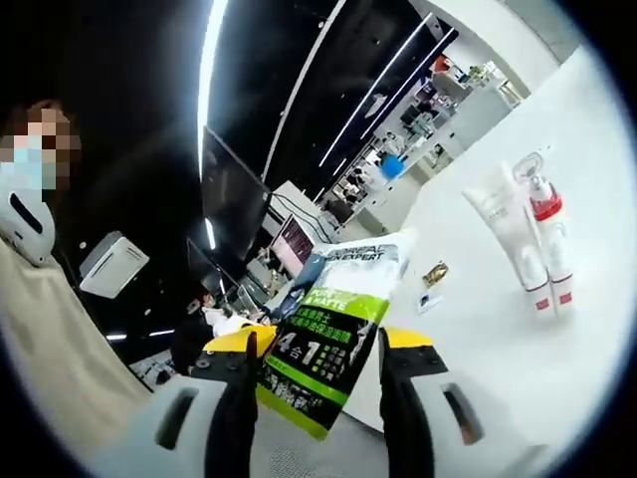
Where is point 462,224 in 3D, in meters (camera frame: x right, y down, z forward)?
(0.384, -0.036, 0.457)

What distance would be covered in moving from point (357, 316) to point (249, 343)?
0.209 ft

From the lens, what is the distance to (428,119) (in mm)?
3466

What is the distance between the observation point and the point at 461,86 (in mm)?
2137

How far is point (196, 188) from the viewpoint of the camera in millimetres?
2638

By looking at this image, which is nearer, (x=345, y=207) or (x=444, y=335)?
(x=444, y=335)

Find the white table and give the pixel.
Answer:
(498,349)

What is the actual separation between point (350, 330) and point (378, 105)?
19.561ft

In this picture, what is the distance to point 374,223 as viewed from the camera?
148.49 inches

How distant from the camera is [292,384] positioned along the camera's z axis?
0.103 m

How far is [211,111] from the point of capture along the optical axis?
1.853m

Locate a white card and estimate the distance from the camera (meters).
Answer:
(423, 300), 0.388 meters

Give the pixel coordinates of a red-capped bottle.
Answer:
[542, 214]

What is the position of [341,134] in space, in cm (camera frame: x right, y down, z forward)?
(61.5, -254.6, 470.6)

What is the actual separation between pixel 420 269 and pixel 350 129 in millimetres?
5210

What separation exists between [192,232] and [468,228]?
3864 mm

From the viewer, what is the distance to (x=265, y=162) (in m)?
3.679

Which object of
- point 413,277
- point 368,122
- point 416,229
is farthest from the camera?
point 368,122

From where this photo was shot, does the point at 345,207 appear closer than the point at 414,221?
No

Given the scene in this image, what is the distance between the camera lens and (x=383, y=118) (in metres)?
4.828
